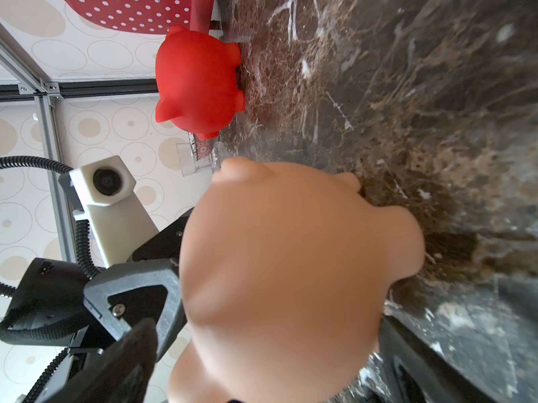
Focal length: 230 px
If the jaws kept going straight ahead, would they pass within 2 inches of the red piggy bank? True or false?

false

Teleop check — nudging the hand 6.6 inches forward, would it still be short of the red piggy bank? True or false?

true

